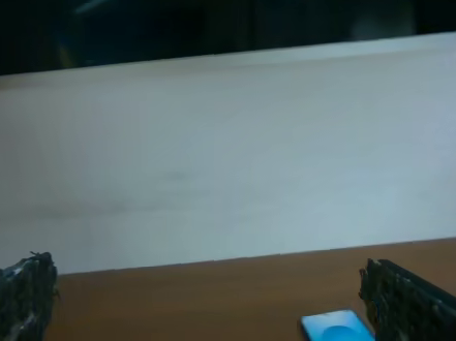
[request] What horizontal-and-vertical displacement aligns the gripper with the phone? I need it in m.
[reply] 0.157 m right, 0.314 m down
[request] Tell me whether the jaws would still fall short of the phone once pushed 0.3 m along their axis. True or false?
[reply] false
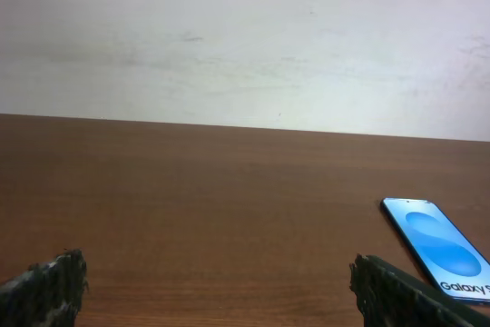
[request] What horizontal-and-vertical displacement aligns the gripper with the phone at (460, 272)? I need it in m.
[reply] 0.253 m right, 0.168 m down
[request] Tell me whether the jaws would still fall short of the phone once pushed 0.3 m along their axis. True or false?
[reply] false
